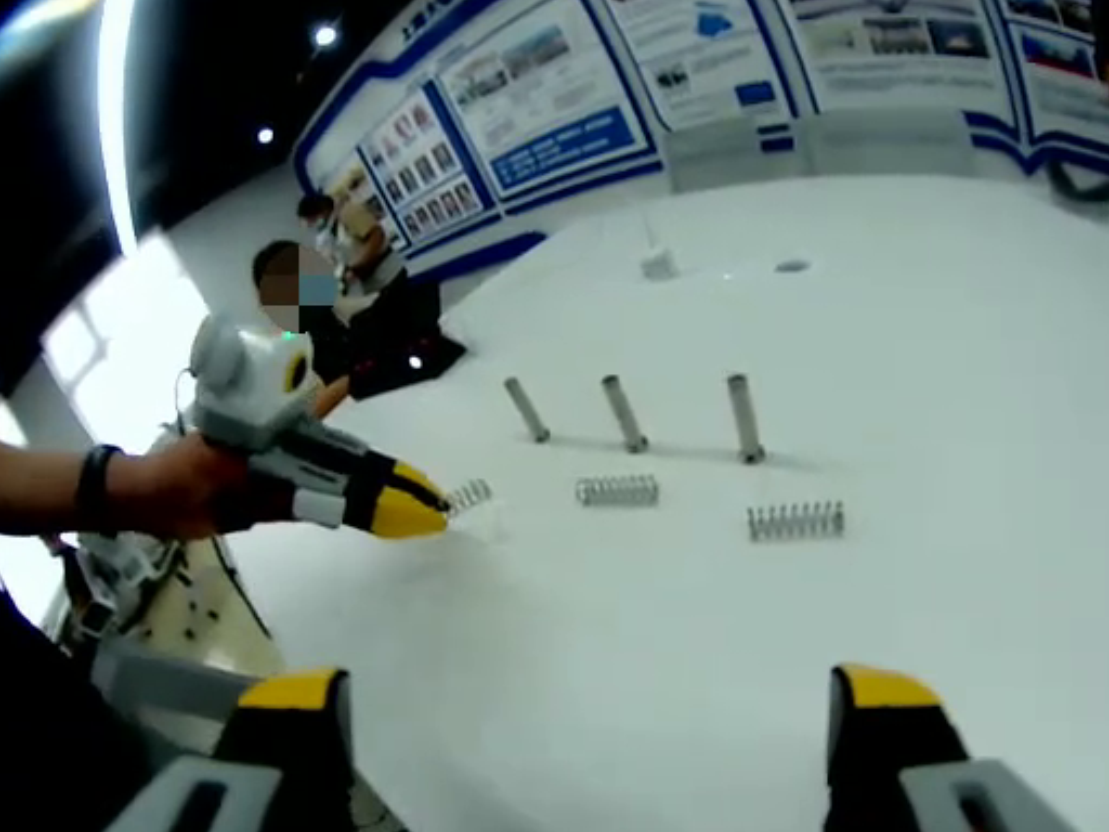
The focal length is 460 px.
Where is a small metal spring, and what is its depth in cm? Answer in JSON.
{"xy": [635, 488], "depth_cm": 28.0}
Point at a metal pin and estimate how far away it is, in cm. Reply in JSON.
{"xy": [635, 443], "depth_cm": 31.2}
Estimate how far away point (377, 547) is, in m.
0.350
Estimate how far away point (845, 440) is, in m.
0.248
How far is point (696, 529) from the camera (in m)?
0.246
